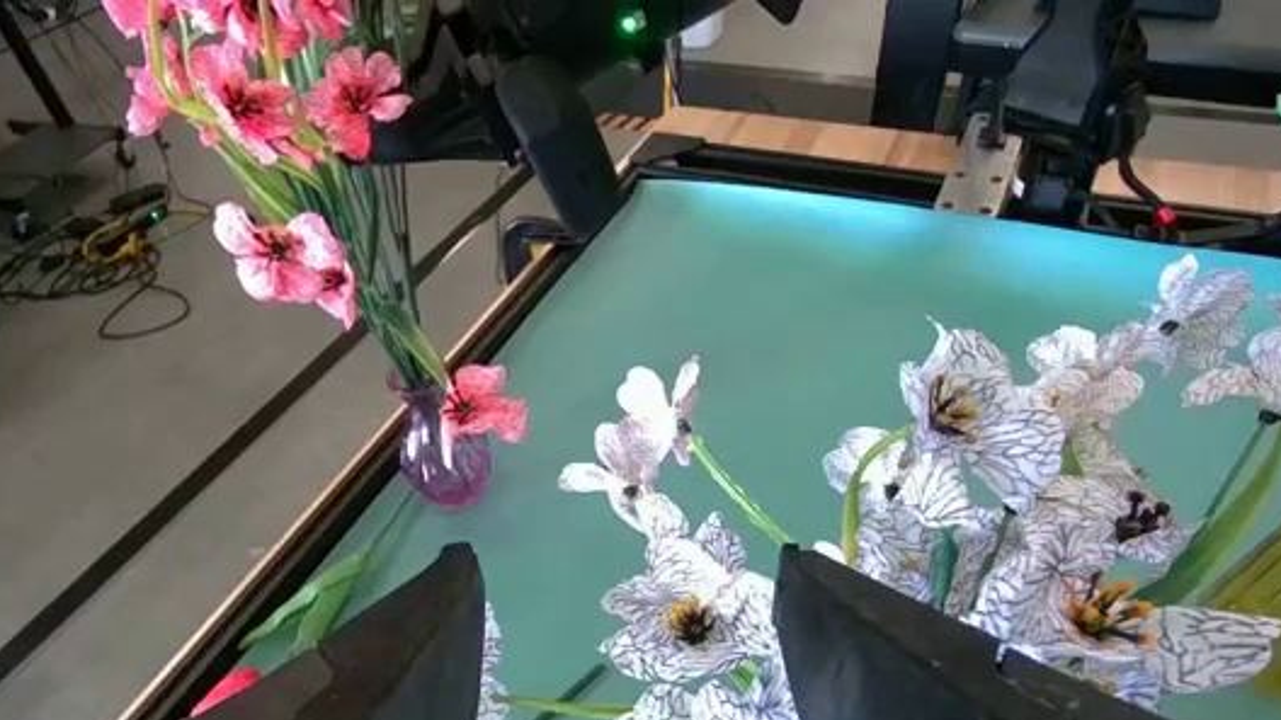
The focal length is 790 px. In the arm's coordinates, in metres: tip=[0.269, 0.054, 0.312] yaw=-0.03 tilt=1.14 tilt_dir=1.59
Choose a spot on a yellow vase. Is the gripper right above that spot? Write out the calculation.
Yellow vase: at (1274, 585)
Going straight down, the gripper lands at: (642, 687)
Error right in the image ≈ 0.302 m
Error up in the image ≈ 0.151 m
Image right, in the arm's axes = (cos(yaw), sin(yaw)) = (cos(-0.03), sin(-0.03)) = (1.000, -0.030)
Image up, in the arm's axes = (-sin(yaw), cos(yaw)) = (0.030, 1.000)
Move = error right × image right + error up × image up = 0.302 × (1.000, -0.030) + 0.151 × (0.030, 1.000) = (0.307, 0.142) m
New position = tip + move = (0.269, 0.054) + (0.307, 0.142) = (0.576, 0.196) m
Length of the move = √(0.307² + 0.142²) = 0.338 m
Lined up (within 0.02 m)? 0.338 ≥ 0.02, so no
